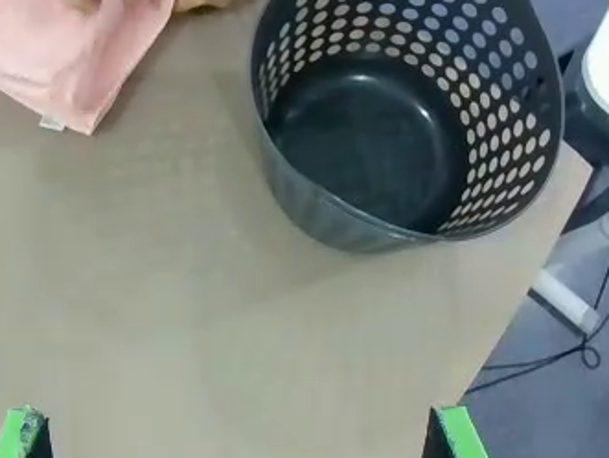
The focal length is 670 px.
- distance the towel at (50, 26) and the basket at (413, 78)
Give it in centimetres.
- 36.4 centimetres
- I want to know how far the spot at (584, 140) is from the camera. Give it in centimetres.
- 133.7 centimetres
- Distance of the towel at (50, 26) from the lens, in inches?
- 23.2 inches
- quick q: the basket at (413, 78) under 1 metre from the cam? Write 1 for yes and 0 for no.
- 1
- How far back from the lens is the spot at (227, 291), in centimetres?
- 62.1 centimetres
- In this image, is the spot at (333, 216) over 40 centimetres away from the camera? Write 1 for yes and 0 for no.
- 1
